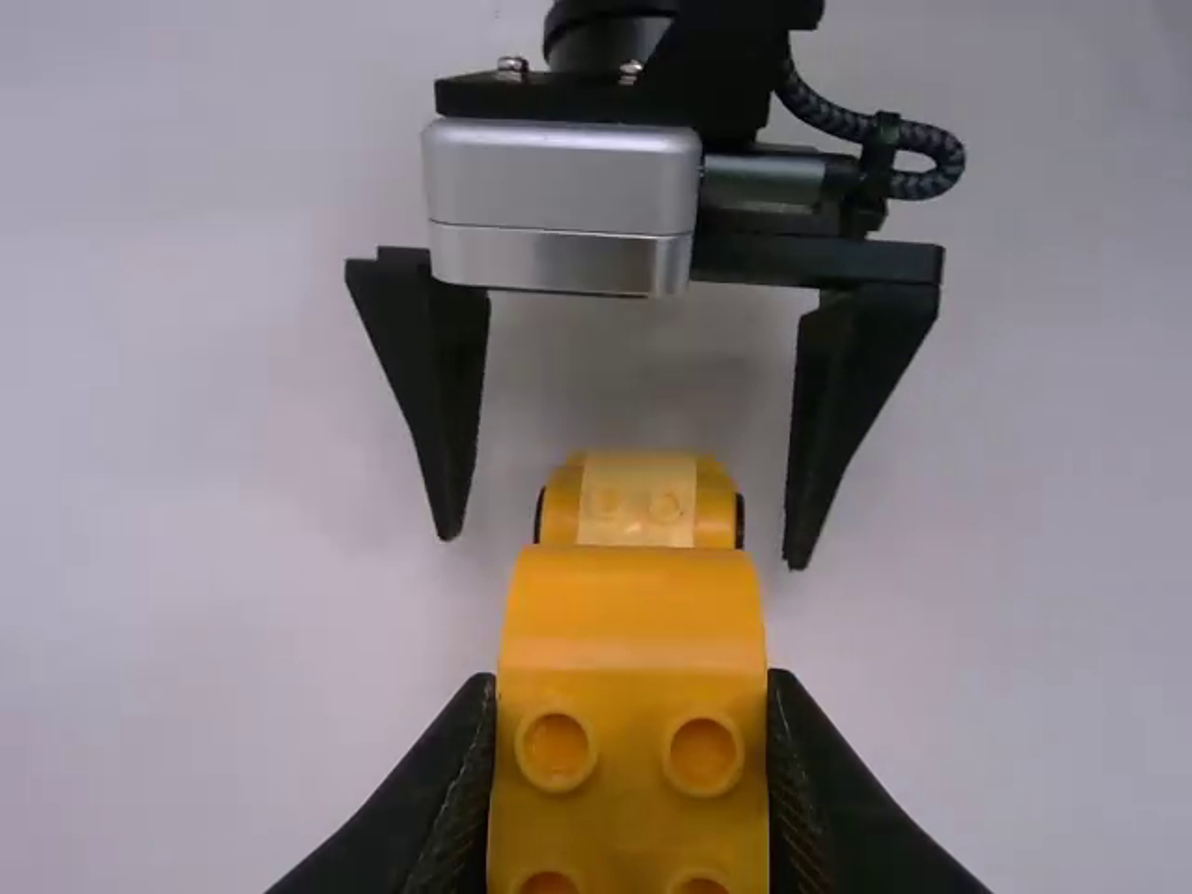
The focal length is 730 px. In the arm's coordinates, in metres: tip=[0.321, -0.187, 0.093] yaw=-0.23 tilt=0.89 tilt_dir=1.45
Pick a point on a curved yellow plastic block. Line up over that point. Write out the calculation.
Curved yellow plastic block: at (634, 623)
Spot straight below the gripper: (615, 718)
Gap right in the picture ≈ 0.004 m
Gap up in the picture ≈ 0.010 m
Picture right, in the arm's axes = (cos(yaw), sin(yaw)) = (cos(-0.23), sin(-0.23)) = (0.974, -0.228)
Picture up, in the arm's axes = (-sin(yaw), cos(yaw)) = (0.228, 0.974)
Move = gap right · picture right + gap up · picture up = 0.004 · (0.974, -0.228) + 0.010 · (0.228, 0.974) = (0.006, 0.009) m
Goal = tip + move = (0.321, -0.187) + (0.006, 0.009) = (0.327, -0.178) m
Length of the move = √(0.006² + 0.009²) = 0.011 m
Lined up already (within 0.02 m)? 0.011 < 0.02, so yes
